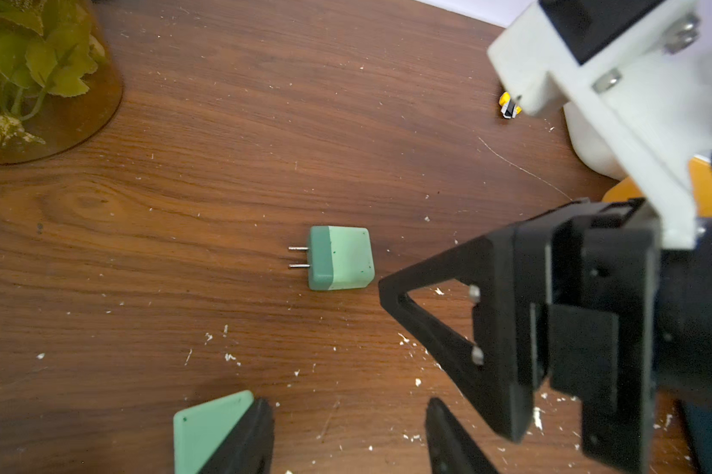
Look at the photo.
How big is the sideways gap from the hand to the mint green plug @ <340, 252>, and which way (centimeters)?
0.3 cm to the left
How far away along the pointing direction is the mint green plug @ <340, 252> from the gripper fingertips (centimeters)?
12.1 cm
